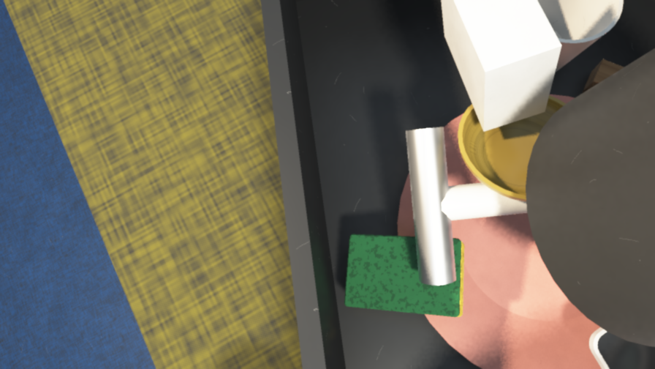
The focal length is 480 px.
the surface at <527, 149> depth (from camera)	14 inches.
dist the surface at <308, 45> to the sponge located at <397, 277>	10 inches.
Euclidean distance the box located at <502, 56> to the surface at <155, 23>	15 inches.
the surface at <308, 45> range from camera	19 inches.
extra camera distance the sponge located at <397, 277> compared to the surface at <287, 173>	4 inches.
